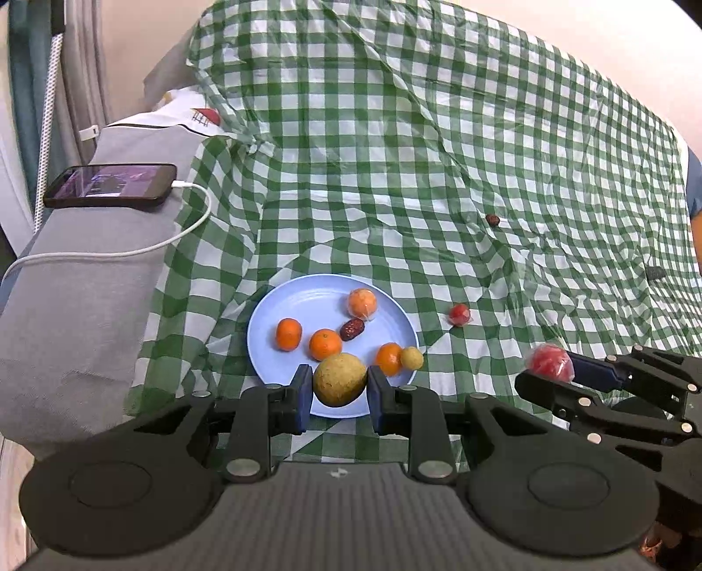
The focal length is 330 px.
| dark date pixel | (x=492, y=220) |
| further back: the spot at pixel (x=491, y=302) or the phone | The spot at pixel (x=491, y=302). |
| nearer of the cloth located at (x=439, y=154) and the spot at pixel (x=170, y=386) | The spot at pixel (x=170, y=386). |
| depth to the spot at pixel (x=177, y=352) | 9.1 inches. |
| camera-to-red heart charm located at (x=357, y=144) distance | No red heart charm in this image. |
